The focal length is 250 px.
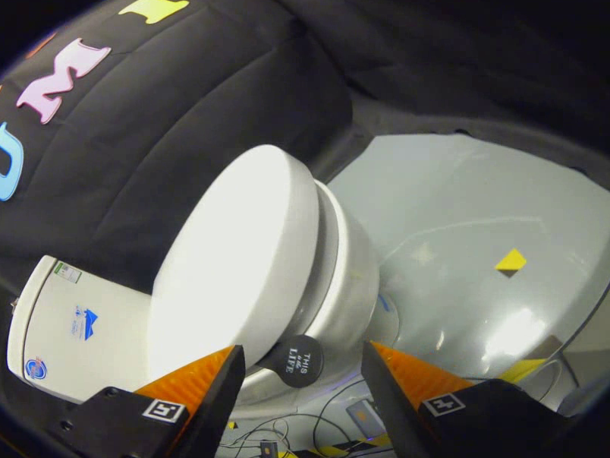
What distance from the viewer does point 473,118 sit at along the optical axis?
54.8cm

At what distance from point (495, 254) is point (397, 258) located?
21.7 centimetres

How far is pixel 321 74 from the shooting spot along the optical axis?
2.375 feet

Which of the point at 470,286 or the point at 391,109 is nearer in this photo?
the point at 470,286

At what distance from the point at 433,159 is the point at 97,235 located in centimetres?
106.2

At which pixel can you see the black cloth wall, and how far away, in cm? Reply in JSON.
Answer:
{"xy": [152, 133], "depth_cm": 57.2}

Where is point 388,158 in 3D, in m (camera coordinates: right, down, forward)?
(0.254, -0.253, 0.712)

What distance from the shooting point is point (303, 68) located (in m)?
0.68

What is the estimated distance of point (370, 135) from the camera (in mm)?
874

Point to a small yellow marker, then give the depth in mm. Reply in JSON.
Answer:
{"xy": [510, 261], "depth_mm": 331}

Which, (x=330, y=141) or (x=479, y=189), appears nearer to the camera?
(x=479, y=189)

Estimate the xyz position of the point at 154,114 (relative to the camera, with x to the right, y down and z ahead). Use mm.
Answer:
(-424, -389, 545)

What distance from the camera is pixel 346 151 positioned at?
902 millimetres

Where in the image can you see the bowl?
(353, 289)

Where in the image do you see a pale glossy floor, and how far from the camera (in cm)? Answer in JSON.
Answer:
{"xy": [493, 224], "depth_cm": 39.5}

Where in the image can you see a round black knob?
(296, 361)

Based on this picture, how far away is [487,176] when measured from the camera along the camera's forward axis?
454 mm

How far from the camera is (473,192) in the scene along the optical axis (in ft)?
1.52

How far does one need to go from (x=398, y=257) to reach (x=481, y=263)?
184mm

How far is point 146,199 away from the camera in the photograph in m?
0.66

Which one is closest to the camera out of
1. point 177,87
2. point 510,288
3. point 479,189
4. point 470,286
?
point 510,288

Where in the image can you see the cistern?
[72, 322]

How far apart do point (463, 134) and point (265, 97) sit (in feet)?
1.99
